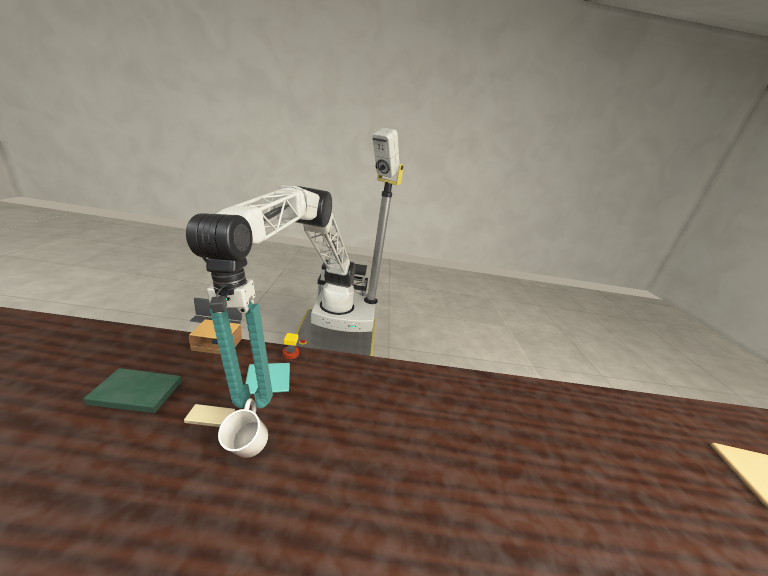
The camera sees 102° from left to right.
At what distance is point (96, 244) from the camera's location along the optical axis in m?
3.356

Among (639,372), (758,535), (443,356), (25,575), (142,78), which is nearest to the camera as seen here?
(25,575)

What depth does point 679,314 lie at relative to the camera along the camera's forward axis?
408.8cm

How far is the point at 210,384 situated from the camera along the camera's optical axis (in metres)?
0.941

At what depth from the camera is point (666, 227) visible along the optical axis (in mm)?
4338

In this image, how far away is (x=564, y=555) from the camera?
2.204 feet

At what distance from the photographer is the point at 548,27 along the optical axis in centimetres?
340.4

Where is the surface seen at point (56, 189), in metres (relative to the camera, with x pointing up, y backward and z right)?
(1.353, -4.268, -4.500)

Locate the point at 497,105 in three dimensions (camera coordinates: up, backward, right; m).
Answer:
(2.194, -3.735, 1.365)

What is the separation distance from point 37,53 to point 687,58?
7431 millimetres

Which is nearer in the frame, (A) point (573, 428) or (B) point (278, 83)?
(A) point (573, 428)

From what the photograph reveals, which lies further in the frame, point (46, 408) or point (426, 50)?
point (426, 50)

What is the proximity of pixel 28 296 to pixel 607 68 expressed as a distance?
600.2 centimetres

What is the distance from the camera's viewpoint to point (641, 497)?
2.695 ft

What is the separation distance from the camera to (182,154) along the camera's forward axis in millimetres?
4042

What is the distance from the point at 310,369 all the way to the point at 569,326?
3.164 meters

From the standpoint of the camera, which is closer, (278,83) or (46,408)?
(46,408)

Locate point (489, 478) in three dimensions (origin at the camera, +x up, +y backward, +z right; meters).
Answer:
(-0.493, -0.805, 0.273)

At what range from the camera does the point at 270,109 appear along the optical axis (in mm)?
3798

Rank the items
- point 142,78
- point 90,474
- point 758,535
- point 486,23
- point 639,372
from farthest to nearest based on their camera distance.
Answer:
point 142,78
point 486,23
point 639,372
point 758,535
point 90,474

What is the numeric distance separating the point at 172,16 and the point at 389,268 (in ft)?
12.105

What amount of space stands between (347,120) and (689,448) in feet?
13.435

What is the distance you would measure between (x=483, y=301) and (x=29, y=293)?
406.0 cm
